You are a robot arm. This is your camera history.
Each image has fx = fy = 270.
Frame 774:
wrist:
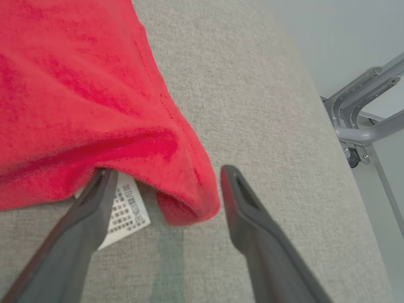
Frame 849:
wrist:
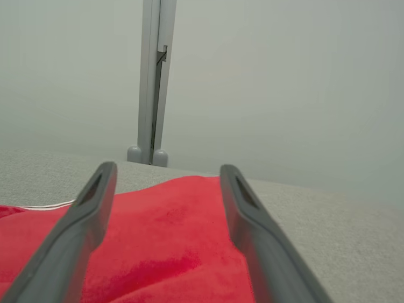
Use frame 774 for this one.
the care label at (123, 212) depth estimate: 0.11 m
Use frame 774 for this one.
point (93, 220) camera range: 0.08 m
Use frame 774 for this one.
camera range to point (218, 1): 0.27 m
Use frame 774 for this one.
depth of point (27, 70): 0.10 m
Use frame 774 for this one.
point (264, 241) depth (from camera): 0.08 m
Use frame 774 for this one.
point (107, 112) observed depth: 0.11 m
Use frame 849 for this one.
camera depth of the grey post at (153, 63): 0.61 m
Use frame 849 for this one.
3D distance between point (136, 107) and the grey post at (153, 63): 0.11 m
